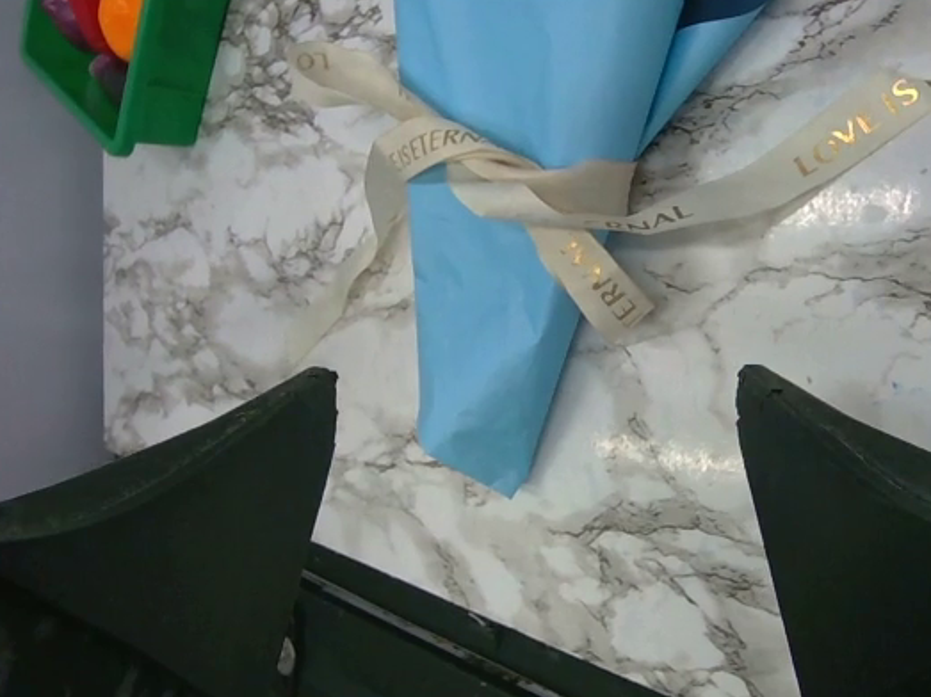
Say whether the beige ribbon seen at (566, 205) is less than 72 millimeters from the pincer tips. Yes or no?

no

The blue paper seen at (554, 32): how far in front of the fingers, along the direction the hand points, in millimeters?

177

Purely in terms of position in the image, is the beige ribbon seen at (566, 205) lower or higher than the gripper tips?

higher

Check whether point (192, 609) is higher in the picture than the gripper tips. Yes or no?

no

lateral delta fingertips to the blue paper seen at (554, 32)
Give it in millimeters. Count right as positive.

4

